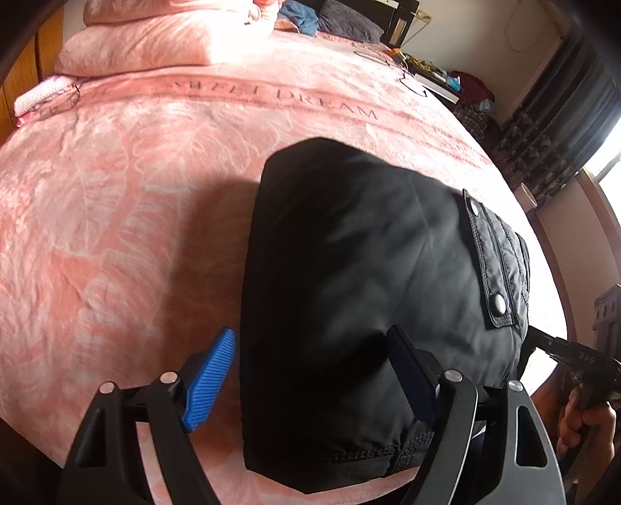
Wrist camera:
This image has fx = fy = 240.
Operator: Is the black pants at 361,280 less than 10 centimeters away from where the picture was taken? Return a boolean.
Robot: False
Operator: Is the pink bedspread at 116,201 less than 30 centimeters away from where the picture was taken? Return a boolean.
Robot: True
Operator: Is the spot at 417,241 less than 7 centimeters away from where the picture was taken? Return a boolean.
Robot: False
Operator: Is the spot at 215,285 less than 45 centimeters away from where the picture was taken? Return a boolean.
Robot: True
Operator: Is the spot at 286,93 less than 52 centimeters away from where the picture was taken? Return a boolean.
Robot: True
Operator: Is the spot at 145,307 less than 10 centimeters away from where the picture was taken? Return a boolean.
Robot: False
